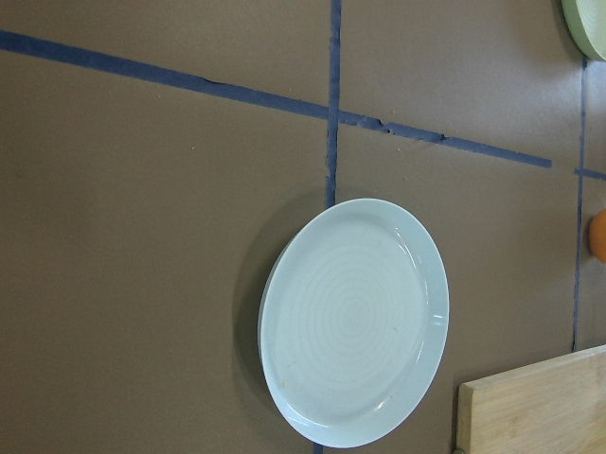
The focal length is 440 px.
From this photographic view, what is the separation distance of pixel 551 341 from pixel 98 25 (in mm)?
551

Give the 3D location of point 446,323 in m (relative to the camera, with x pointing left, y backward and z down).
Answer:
(-0.125, -0.384, 0.082)

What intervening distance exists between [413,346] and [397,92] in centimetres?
21.9

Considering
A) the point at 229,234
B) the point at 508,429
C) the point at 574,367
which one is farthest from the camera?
the point at 574,367

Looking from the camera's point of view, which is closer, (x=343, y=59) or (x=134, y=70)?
(x=134, y=70)

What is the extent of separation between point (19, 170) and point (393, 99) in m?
0.28

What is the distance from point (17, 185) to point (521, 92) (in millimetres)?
474

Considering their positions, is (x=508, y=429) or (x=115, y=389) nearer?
(x=115, y=389)

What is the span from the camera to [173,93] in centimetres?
26.8

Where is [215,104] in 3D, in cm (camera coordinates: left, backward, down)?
(5.6, -28.3, -8.0)

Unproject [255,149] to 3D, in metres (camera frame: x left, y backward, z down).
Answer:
(0.033, -0.299, -0.054)

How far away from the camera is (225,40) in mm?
286

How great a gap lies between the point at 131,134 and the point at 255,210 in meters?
0.09

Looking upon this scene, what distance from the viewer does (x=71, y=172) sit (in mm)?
238

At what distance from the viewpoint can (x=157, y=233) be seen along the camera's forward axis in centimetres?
26.4

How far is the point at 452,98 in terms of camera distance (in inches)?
16.22

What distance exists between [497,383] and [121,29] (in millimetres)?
438

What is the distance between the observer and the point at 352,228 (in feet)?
1.12

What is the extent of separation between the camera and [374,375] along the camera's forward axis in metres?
0.36

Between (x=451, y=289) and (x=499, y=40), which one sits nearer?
(x=451, y=289)

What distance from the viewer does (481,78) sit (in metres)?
0.44

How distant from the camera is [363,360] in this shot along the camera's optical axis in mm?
353

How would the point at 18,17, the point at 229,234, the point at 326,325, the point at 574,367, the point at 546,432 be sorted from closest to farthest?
the point at 18,17, the point at 229,234, the point at 326,325, the point at 546,432, the point at 574,367
